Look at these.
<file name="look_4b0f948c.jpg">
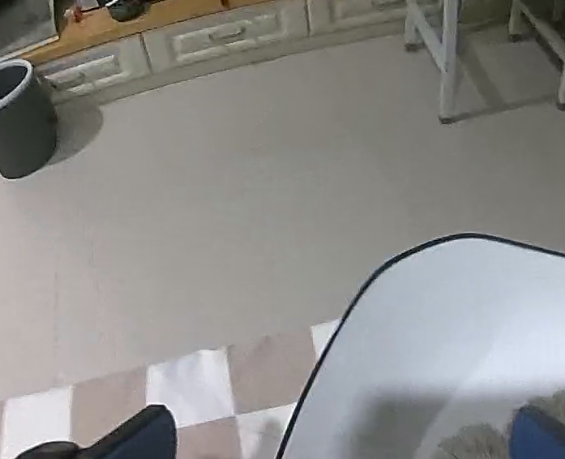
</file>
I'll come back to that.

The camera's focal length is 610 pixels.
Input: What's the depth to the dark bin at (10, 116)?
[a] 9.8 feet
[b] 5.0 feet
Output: [b]
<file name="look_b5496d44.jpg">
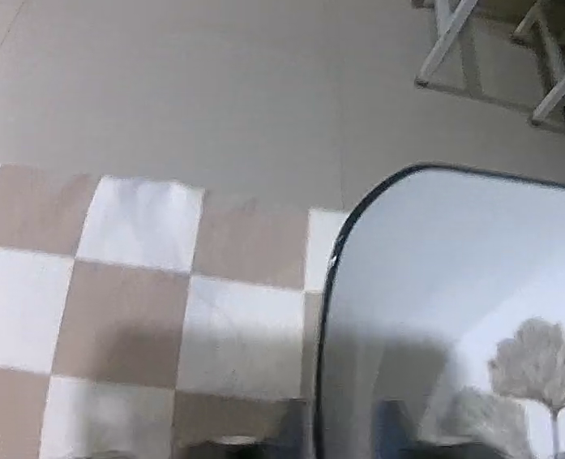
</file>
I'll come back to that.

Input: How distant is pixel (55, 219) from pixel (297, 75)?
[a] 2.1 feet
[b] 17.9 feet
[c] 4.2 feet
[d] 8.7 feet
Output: [c]
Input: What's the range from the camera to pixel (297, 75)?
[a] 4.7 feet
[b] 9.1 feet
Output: [a]
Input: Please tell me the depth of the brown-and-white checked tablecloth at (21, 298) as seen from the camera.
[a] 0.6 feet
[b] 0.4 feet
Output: [a]
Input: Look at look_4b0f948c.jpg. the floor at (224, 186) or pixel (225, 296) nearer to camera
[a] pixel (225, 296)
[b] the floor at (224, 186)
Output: [a]
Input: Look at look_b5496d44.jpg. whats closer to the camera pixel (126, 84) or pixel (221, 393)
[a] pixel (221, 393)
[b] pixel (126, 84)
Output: [a]
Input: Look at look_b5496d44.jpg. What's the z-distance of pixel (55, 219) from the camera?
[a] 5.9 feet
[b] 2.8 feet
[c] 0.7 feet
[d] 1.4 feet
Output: [c]
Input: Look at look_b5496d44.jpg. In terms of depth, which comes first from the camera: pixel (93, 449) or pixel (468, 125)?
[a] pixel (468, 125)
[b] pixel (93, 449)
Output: [b]
